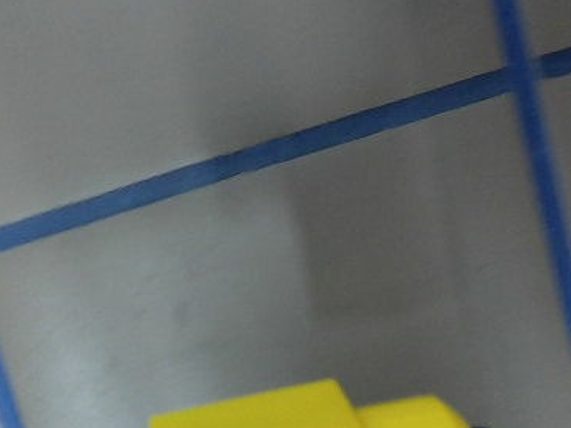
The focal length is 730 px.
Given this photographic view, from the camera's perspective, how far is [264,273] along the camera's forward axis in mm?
302

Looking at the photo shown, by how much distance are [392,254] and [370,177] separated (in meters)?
0.03

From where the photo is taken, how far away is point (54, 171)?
0.30 meters

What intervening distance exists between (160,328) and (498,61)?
0.578 feet

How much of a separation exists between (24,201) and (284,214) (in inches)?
4.22

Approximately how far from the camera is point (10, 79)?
0.29 m

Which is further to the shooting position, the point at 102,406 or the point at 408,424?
the point at 102,406

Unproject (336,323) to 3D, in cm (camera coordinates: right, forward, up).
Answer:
(2.1, 30.4, -4.6)

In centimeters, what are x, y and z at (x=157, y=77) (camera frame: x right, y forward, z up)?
(-5.2, 29.3, 5.5)

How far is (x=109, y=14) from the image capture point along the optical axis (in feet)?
0.95

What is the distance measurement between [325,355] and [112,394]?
0.09m

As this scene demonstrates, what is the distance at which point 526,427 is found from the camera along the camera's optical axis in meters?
0.31

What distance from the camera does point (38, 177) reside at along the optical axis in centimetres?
29.8

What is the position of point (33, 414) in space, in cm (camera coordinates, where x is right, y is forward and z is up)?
(-10.7, 31.0, -8.5)

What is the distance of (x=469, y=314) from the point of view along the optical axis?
0.996 feet

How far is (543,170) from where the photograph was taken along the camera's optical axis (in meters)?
0.30

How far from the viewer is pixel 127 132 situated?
29.6cm

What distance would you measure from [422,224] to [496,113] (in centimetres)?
5.4

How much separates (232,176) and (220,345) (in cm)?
7.1

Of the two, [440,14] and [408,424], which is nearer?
[408,424]
